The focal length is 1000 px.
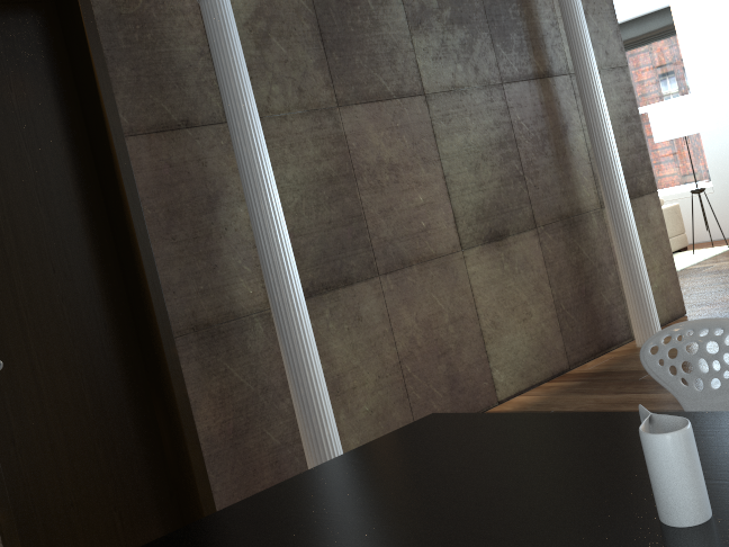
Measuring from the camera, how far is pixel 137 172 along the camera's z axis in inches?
192

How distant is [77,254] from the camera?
16.0 ft

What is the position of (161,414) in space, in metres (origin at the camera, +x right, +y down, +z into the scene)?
(-1.00, 0.69, 5.02)

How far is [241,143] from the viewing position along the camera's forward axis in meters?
4.96

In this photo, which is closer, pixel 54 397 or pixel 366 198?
pixel 54 397

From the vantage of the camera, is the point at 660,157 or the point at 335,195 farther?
the point at 660,157

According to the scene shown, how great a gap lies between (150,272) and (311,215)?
104 cm

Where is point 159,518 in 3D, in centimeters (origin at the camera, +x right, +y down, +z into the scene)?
(-101, 120, 502)

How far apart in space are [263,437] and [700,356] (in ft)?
9.10

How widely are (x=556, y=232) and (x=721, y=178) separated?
19.8ft

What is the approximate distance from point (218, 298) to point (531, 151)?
2.71 meters

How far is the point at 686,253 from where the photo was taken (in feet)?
37.7

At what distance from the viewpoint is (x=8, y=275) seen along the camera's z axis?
15.3 feet

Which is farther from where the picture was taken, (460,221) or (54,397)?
(460,221)

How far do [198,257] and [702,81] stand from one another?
28.7 feet

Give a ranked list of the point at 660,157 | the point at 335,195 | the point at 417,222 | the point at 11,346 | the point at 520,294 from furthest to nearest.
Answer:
the point at 660,157 > the point at 520,294 > the point at 417,222 > the point at 335,195 > the point at 11,346

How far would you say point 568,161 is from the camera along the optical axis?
703 centimetres

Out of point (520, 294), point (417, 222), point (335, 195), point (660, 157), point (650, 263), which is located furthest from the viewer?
point (660, 157)

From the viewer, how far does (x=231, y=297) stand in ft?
16.8

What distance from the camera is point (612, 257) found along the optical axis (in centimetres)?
724

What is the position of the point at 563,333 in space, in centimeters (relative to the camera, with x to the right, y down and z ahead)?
(135, 41, 678)

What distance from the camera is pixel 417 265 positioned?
5.99 m

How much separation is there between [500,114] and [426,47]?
73 centimetres
